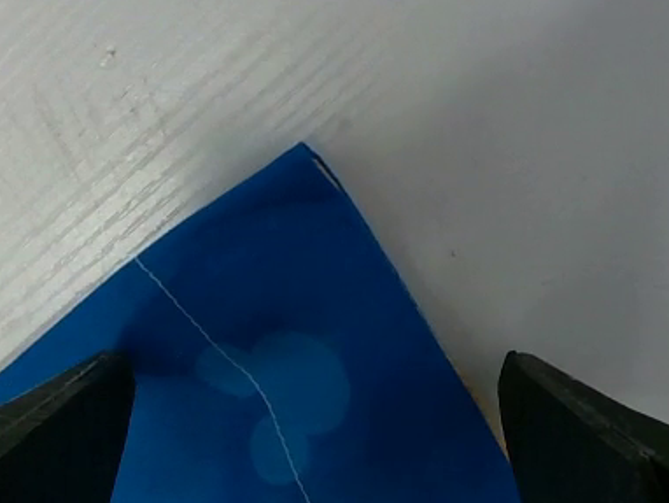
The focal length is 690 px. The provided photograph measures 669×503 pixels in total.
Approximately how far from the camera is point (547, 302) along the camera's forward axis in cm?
14.4

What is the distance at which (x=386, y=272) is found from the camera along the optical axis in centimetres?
14.3

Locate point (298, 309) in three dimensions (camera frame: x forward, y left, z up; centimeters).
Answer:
(14.5, 0.8, -1.2)

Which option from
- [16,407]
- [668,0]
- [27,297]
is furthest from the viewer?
[27,297]

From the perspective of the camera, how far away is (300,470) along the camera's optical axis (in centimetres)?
15.4

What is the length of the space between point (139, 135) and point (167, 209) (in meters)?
0.016

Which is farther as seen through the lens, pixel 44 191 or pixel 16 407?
pixel 44 191

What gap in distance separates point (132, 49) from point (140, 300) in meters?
0.052

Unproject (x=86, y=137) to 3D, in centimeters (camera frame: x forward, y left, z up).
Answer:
(14.1, 5.1, 2.4)

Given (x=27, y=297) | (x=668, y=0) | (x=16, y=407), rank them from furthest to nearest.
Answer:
(x=27, y=297)
(x=668, y=0)
(x=16, y=407)

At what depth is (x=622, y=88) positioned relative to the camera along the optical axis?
13.3 cm

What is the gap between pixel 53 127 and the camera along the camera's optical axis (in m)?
0.141

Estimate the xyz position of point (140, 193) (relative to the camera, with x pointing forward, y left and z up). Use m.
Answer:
(0.144, 0.041, 0.012)

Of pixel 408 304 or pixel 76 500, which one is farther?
pixel 408 304

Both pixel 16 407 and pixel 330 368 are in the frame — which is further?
pixel 330 368

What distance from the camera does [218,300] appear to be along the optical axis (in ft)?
0.478

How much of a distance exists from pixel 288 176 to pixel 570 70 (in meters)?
0.058

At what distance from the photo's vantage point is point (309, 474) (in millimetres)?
154

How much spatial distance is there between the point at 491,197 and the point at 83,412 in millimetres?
87

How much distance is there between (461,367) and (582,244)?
0.036m

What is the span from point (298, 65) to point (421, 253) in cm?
4.5

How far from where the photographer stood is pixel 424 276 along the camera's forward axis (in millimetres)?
144

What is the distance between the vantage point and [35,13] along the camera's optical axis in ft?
0.446
